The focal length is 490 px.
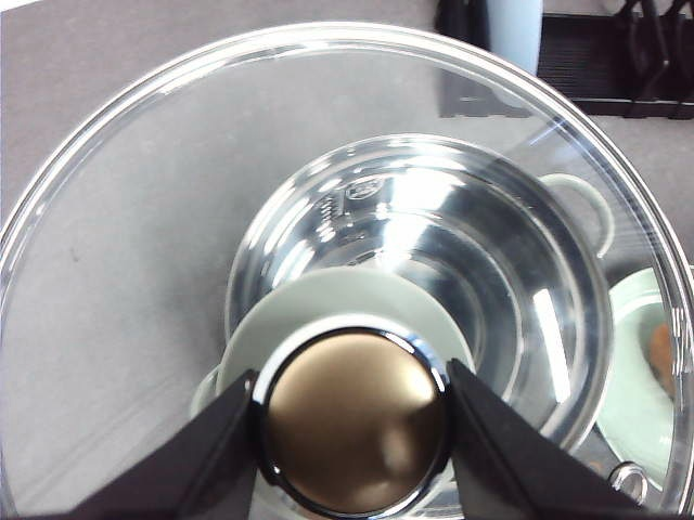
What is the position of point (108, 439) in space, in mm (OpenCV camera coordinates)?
(-208, 149, 408)

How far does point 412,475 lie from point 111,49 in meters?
0.56

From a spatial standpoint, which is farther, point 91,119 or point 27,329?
point 27,329

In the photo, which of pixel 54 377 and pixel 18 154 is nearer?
pixel 54 377

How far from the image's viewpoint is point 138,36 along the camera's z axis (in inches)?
20.25

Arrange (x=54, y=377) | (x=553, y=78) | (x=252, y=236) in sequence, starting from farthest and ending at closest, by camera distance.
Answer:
(x=553, y=78) > (x=54, y=377) > (x=252, y=236)

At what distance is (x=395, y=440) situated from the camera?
0.286 feet

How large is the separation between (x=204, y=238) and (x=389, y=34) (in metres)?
0.34

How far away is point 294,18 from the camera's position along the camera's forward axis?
536 millimetres

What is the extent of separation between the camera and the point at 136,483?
69mm

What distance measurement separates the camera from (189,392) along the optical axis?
16.57 inches

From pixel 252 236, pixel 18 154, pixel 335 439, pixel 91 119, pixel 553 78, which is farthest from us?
pixel 553 78

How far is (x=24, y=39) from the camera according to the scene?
0.51 m

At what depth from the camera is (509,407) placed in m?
0.09

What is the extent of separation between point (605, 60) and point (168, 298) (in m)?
0.51

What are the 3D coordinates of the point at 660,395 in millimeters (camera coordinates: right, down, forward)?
(268, 122, 442)

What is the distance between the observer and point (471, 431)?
0.09 metres

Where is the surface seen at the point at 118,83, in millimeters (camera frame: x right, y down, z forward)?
(-243, -176, 497)

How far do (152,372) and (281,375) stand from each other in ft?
1.19

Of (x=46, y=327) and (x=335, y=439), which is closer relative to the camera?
(x=335, y=439)

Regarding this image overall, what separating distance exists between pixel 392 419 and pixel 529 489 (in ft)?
0.12

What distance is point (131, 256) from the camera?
44.8 centimetres

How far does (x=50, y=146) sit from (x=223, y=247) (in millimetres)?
196
